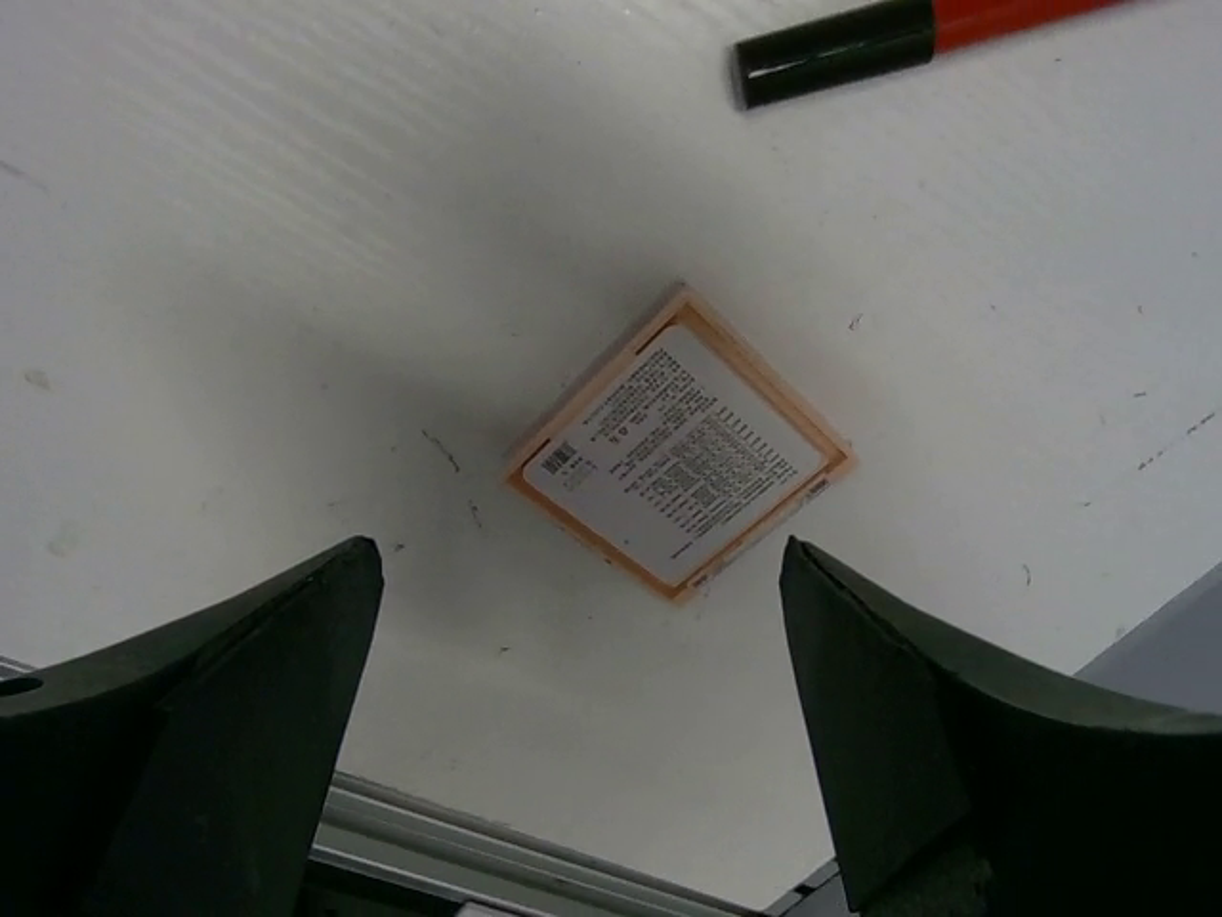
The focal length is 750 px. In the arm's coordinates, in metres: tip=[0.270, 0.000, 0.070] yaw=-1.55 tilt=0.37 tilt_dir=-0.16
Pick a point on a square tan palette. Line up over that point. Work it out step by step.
Square tan palette: at (678, 442)
Where the gripper would land: (573, 427)
Gap right in the image ≈ 0.028 m
Gap up in the image ≈ -0.006 m
Image right, in the arm's axes = (cos(yaw), sin(yaw)) = (cos(-1.55), sin(-1.55)) = (0.021, -1.000)
Image up, in the arm's axes = (-sin(yaw), cos(yaw)) = (1.000, 0.021)
Move = gap right × image right + gap up × image up = 0.028 × (0.021, -1.000) + (-0.006) × (1.000, 0.021) = (-0.005, -0.028) m
Target = tip + move = (0.270, 0.000) + (-0.005, -0.028) = (0.265, -0.028) m
Length of the move = √((-0.005)² + (-0.028)²) = 0.028 m
Lined up to begin with (within 0.02 m)? 0.028 ≥ 0.02, so no
